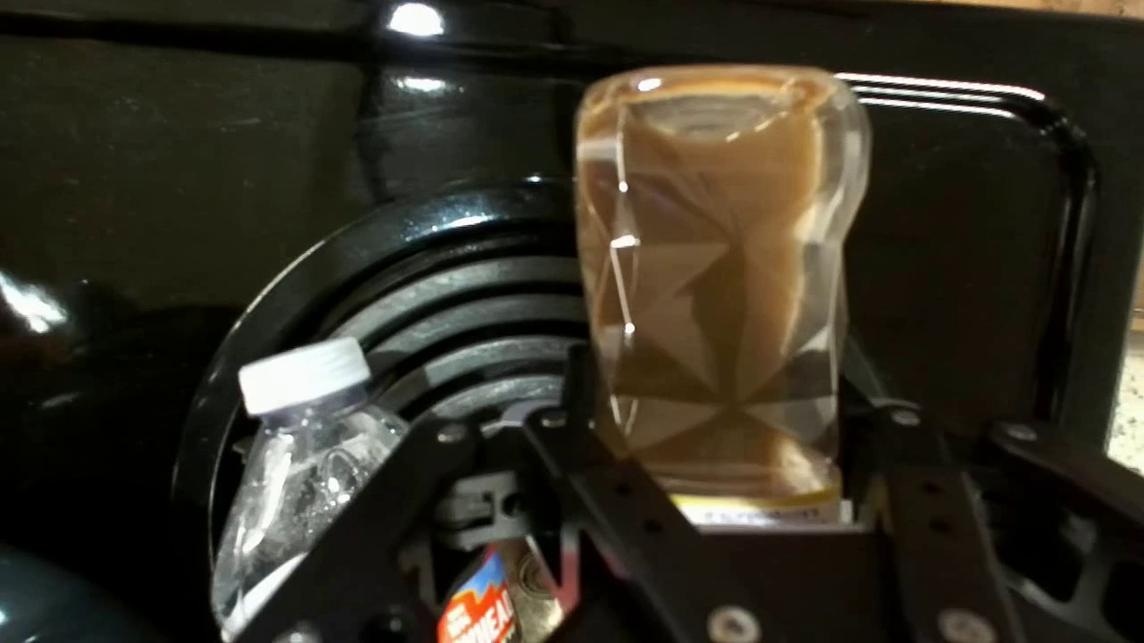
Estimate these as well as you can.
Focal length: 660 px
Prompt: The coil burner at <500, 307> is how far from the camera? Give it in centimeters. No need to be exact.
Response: 20cm.

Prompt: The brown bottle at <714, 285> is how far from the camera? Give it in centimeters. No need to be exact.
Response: 14cm.

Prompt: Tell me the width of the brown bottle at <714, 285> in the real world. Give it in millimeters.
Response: 58mm.

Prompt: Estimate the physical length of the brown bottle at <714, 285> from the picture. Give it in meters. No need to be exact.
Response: 0.10m.

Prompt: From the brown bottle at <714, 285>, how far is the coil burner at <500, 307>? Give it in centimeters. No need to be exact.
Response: 8cm.

